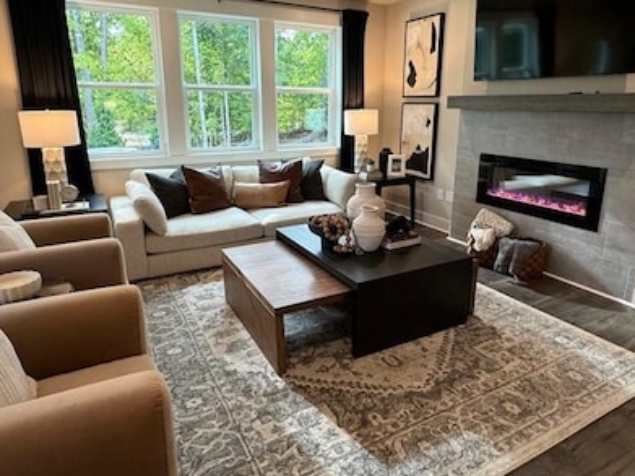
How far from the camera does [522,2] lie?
3068 mm

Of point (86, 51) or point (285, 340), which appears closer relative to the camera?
point (285, 340)

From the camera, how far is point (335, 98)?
16.1 feet

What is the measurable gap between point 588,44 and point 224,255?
280 centimetres

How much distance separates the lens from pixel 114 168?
12.9 ft

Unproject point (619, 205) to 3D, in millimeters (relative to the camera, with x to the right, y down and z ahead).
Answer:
(2039, -229, 2843)

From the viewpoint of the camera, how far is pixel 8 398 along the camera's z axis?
3.85 feet

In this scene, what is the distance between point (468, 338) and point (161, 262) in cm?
228

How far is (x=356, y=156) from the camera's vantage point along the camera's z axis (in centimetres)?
481

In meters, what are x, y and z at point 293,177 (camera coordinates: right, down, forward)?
(-0.23, -0.59, 4.10)

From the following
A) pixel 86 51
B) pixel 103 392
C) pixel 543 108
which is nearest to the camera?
pixel 103 392

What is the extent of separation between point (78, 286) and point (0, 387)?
1.03 metres

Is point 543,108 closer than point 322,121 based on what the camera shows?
Yes

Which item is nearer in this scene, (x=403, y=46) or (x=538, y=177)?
(x=538, y=177)

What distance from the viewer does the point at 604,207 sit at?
9.62 feet

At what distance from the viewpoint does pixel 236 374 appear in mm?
2230

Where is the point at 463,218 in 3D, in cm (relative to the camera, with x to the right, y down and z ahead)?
(141, -20, 410)

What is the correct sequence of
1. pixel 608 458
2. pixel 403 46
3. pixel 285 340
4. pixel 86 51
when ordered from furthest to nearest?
pixel 403 46
pixel 86 51
pixel 285 340
pixel 608 458

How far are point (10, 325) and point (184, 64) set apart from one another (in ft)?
10.6

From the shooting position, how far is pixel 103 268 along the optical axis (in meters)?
2.17

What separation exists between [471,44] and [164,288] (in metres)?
3.40

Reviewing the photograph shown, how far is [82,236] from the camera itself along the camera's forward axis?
8.63ft

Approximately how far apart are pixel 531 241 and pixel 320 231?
1784 millimetres
